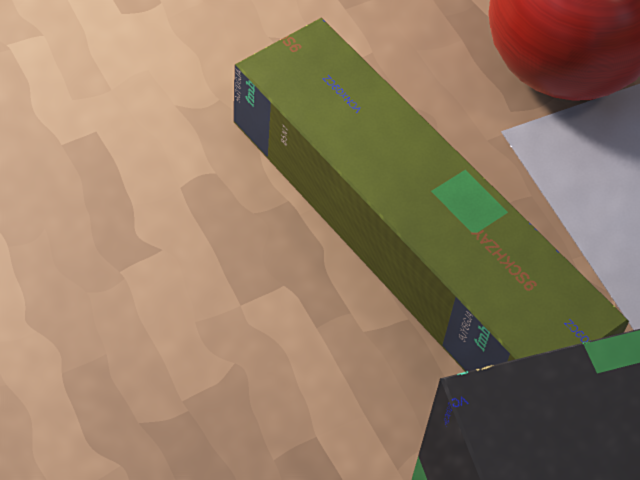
**Question:** depth of the spot at pixel 524,210
a: 88.6 centimetres
b: 57.9 centimetres
**Answer:** b

**Question:** I'd like the distance from the camera to the box at 413,205.
a: 31.0 centimetres
b: 53.0 centimetres
**Answer:** b

**Question:** How far are the box at 413,205 and the spot at pixel 616,69 from each other?
a: 11.0 centimetres
b: 21.8 centimetres
**Answer:** a

**Question:** does the spot at pixel 261,224 exceed 40 centimetres in distance from the camera
a: No
b: Yes
**Answer:** b

